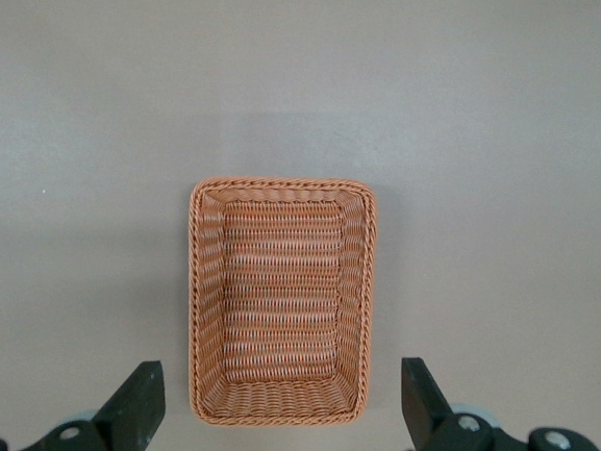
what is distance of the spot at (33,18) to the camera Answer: The camera is 21.7 in from the spot at (33,18).
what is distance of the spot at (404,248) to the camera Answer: The camera is 23.5 in from the spot at (404,248).
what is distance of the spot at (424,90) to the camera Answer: The camera is 22.5 in from the spot at (424,90).
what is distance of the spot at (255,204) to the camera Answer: The camera is 22.9 in from the spot at (255,204).
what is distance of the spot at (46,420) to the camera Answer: The camera is 24.0 in from the spot at (46,420).
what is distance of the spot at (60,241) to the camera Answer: The camera is 23.0 in from the spot at (60,241).
